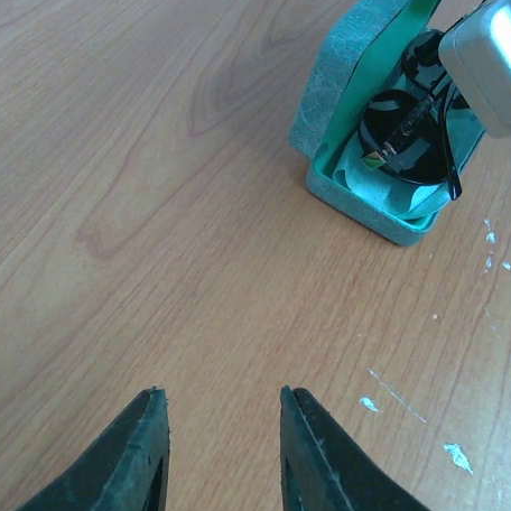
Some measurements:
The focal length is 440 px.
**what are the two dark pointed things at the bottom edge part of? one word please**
gripper

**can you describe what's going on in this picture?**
a dark two-fingered gripper is reaching in from the bottom over a wood-grain surface, with nothing between its fingers. near the top right there's an open teal case with dark glasses and a black cable, and a pale grey device with a bright light hangs over it. the surface has a few pale chips and scratches on the right.

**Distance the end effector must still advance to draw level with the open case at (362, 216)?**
13.5 centimeters or so.

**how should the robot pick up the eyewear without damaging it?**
gently by the frame, avoiding the lenses

